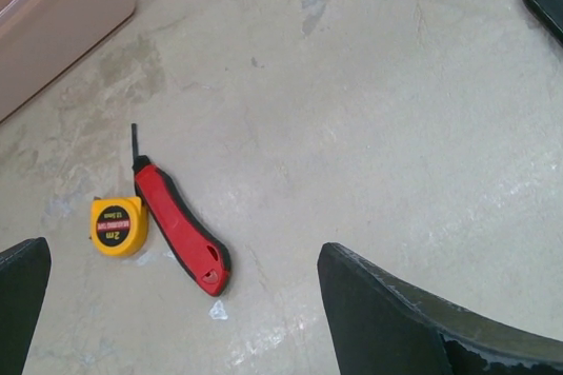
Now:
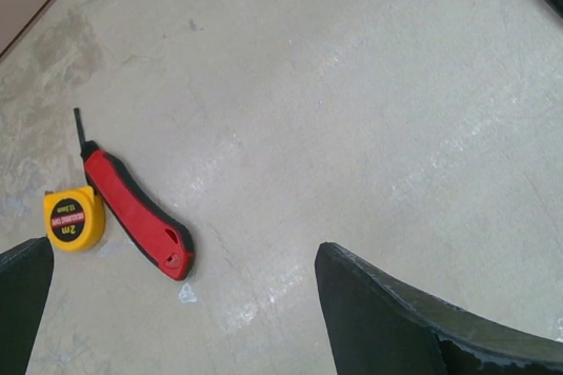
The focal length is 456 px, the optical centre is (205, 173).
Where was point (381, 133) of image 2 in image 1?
[423, 181]
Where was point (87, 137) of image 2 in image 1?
[141, 151]
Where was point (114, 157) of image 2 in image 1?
[164, 173]
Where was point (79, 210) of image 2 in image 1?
[125, 217]
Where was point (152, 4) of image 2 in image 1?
[218, 39]
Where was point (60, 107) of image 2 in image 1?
[118, 121]
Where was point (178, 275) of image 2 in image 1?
[214, 291]
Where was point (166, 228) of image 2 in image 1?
[208, 244]
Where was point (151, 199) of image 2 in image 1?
[194, 217]
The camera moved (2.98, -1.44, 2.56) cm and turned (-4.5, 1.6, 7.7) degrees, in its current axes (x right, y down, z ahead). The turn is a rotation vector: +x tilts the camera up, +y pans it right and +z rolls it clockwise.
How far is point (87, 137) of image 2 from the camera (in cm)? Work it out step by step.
Same point in image 1: (141, 151)
Lens distortion: small
Corrected for the turn = (141, 151) rotated by (4.5, -1.6, -7.7) degrees = (123, 125)
Parallax in x = 123 - 87 = 36 px
Pixels from centre = 123 - 205 = -82 px
Depth = (focal length * move right - pixels from centre * move ahead) / parallax = (456 * 2.98 - (-82) * 2.56) / 36 = (1358.88 - (-209.92)) / 36 = 1568.8 / 36 = 43.6 cm
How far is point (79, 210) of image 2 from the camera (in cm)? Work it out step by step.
Same point in image 1: (125, 217)
Lens distortion: small
Corrected for the turn = (125, 217) rotated by (4.5, -1.6, -7.7) degrees = (117, 192)
Parallax in x = 117 - 79 = 38 px
Pixels from centre = 117 - 205 = -88 px
Depth = (focal length * move right - pixels from centre * move ahead) / parallax = (456 * 2.98 - (-88) * 2.56) / 38 = (1358.88 - (-225.28)) / 38 = 1584.16 / 38 = 41.7 cm
